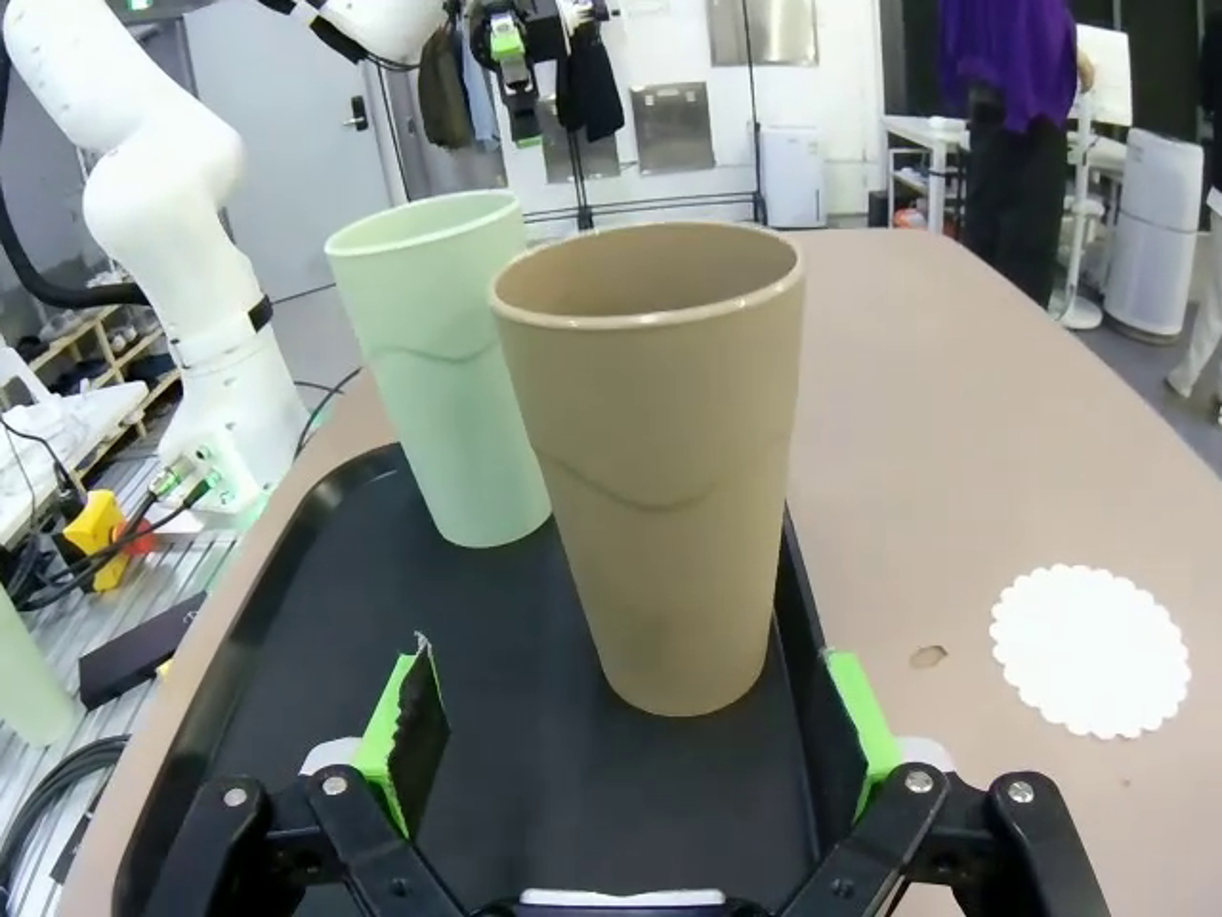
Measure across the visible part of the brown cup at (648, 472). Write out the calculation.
True size ≈ 16.8 cm
Endpoints: (648, 226), (648, 711)
Size in the image = 711 − 226 = 485 px
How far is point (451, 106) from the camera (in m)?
3.181
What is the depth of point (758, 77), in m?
3.273
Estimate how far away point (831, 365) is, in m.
0.461
